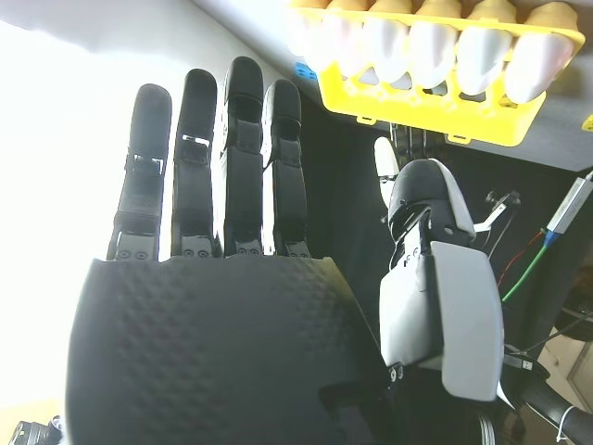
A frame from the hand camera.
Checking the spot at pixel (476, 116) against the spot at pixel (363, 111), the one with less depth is the spot at pixel (476, 116).
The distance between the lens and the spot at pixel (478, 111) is 36.0 cm.
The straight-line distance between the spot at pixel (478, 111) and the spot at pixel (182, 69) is 41.3 cm.
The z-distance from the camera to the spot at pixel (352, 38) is 29.0 cm.
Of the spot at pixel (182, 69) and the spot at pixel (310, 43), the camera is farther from the spot at pixel (182, 69).
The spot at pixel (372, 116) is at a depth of 42.9 cm.
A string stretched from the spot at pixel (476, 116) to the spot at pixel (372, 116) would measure 13.6 cm.
